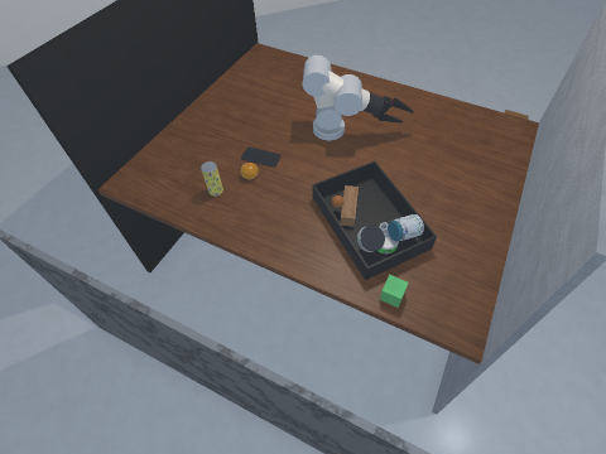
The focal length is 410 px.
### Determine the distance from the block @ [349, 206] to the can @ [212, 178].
Roughly 0.49 m.

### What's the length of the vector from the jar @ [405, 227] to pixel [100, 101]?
It comes to 1.11 m.

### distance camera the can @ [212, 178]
I'd estimate 1.43 m.

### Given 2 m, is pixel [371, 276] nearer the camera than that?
yes

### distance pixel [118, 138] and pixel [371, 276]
I'd say 1.06 m.

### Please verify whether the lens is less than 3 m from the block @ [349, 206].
yes

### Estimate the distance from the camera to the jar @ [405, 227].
The depth is 1.27 m.

